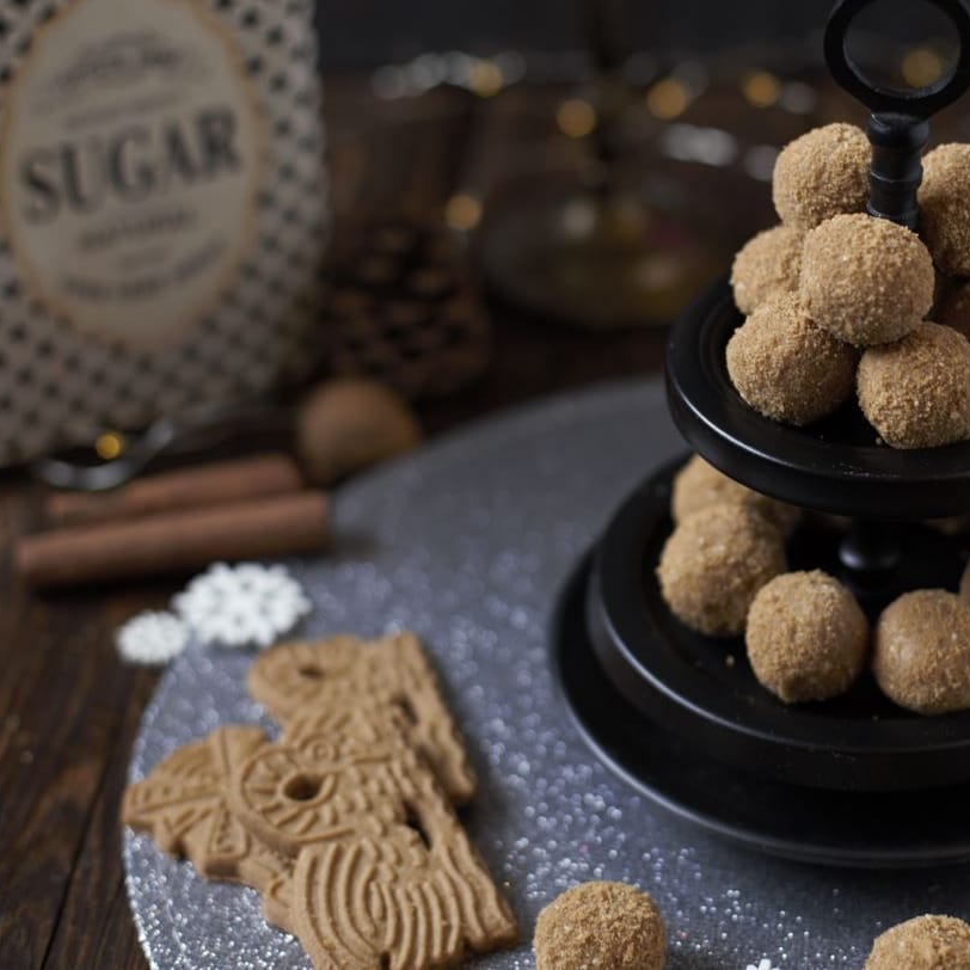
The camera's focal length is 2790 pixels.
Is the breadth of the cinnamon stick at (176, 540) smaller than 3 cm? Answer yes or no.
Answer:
yes
